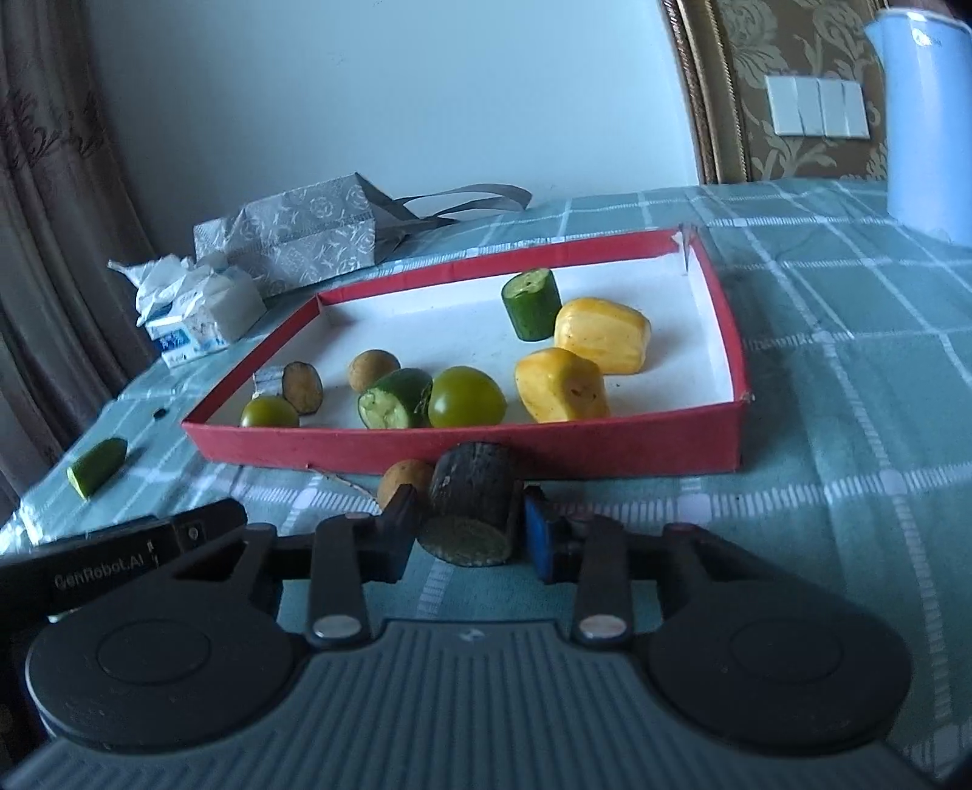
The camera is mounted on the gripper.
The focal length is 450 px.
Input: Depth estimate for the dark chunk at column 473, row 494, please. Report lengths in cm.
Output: approximately 13 cm
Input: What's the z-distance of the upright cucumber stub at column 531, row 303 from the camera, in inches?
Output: approximately 10 in
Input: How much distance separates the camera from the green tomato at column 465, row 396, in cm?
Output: approximately 20 cm
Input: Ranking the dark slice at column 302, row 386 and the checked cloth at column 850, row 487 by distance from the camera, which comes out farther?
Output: the dark slice
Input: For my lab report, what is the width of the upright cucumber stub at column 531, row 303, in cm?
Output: approximately 3 cm
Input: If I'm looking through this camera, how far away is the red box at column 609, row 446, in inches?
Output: approximately 6 in
